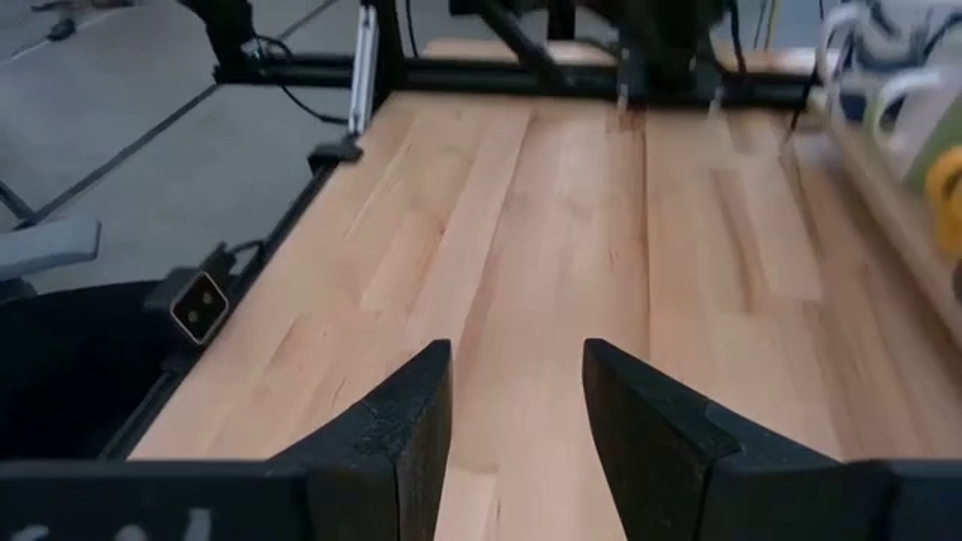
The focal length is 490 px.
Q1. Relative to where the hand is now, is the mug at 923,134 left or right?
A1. Easy: right.

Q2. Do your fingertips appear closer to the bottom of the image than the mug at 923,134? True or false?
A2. True.

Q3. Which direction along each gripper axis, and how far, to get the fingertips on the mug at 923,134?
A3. You'd move 32.9 centimeters to the right, 2.5 centimeters up and 28.6 centimeters forward.

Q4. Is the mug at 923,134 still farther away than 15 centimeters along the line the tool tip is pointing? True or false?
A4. True.

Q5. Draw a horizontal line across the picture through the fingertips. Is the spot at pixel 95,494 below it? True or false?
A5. True.

